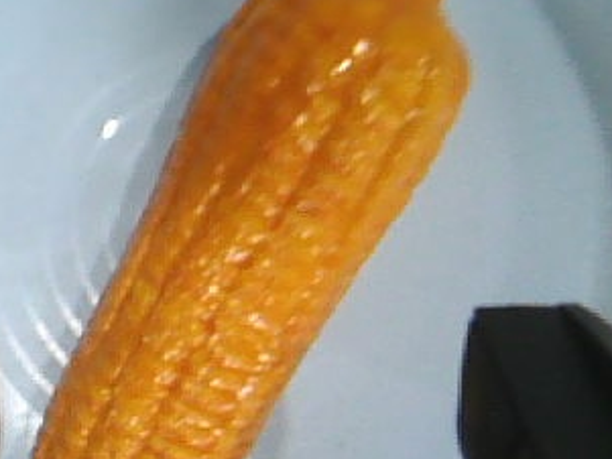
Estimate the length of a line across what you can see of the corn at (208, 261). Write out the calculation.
Real size ≈ 3.9 cm
Endpoints: (139, 227), (324, 319)
Size in the image = √((324 − 139)² + (319 − 227)²) = 207 px
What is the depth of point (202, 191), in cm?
17.3
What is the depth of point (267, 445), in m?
0.209
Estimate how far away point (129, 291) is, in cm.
18.3
